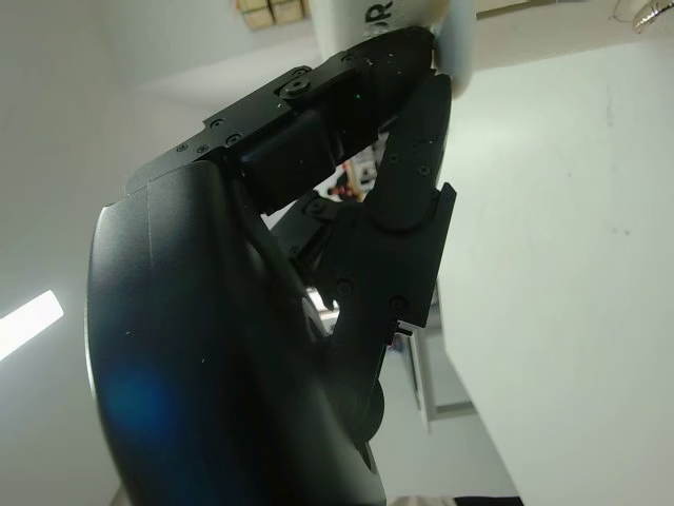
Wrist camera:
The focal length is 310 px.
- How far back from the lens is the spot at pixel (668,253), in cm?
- 16.0 centimetres
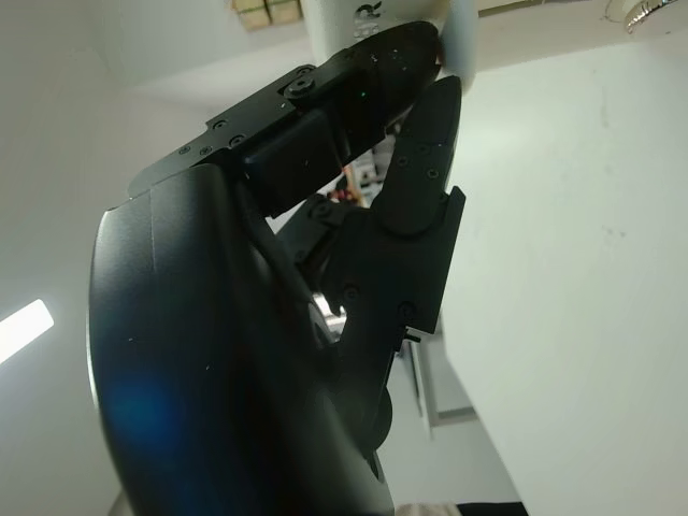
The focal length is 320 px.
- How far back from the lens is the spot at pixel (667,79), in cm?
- 13.9 centimetres
